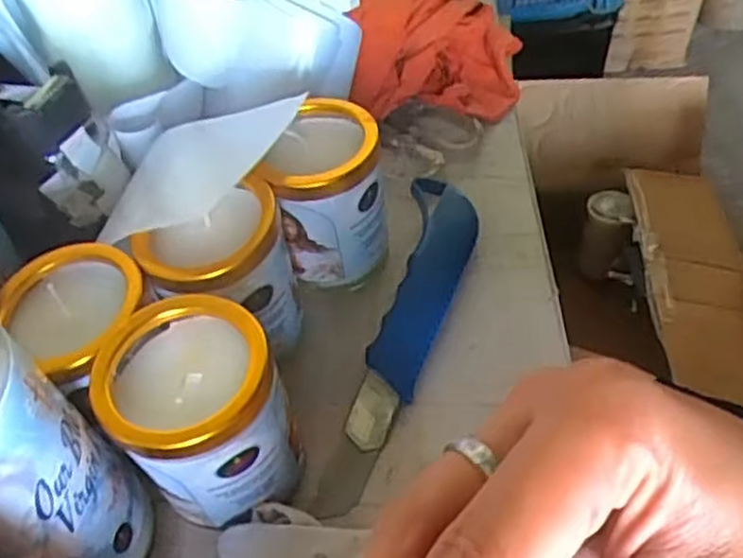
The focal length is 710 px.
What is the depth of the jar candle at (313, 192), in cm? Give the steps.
Opposite edges: (312, 97), (329, 288)
True size ≈ 9.3 cm
Size in pixels = √((329 - 312)² + (288 - 97)²) = 192 px
Distance from the camera = focal length × true size / size in pixels = 710 × 9.3 / 192 = 34.4 cm
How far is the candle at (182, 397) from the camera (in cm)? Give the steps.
Opposite edges: (150, 304), (239, 518)
True size ≈ 8.8 cm
Size in pixels = √((239 - 150)² + (518 - 304)²) = 232 px
Distance from the camera = focal length × true size / size in pixels = 710 × 8.8 / 232 = 26.9 cm
